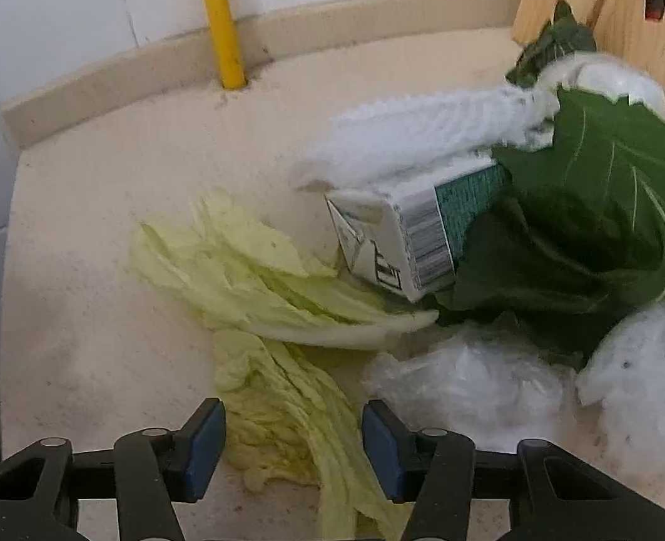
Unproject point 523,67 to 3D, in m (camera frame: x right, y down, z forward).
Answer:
(0.140, -0.148, 0.298)

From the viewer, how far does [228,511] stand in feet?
0.469

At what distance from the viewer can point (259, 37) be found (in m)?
0.358

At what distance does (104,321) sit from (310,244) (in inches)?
4.16

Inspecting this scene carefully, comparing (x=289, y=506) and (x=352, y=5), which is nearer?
(x=289, y=506)

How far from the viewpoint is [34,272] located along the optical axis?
0.224 m

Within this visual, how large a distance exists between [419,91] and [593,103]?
0.176 m

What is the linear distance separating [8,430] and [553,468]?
8.13 inches

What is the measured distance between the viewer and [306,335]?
156 millimetres

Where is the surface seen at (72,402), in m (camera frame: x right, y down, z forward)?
(-0.111, 0.055, 0.172)

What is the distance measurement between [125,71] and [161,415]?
285 millimetres

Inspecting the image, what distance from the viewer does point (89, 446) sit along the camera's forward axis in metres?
0.158

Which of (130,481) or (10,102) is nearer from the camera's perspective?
(130,481)

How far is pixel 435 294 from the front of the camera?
168 mm

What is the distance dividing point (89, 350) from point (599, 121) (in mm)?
242

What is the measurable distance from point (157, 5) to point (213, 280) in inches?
10.74

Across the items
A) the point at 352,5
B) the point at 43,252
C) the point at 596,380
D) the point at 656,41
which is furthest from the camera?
the point at 352,5

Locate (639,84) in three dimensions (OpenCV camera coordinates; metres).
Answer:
(0.154, -0.095, 0.184)

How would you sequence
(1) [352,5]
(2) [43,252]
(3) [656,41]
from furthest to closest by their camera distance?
(1) [352,5]
(3) [656,41]
(2) [43,252]

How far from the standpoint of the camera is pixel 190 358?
186 mm

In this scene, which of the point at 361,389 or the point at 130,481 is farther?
the point at 361,389

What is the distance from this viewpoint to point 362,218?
0.183m

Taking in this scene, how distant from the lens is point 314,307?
0.164 m
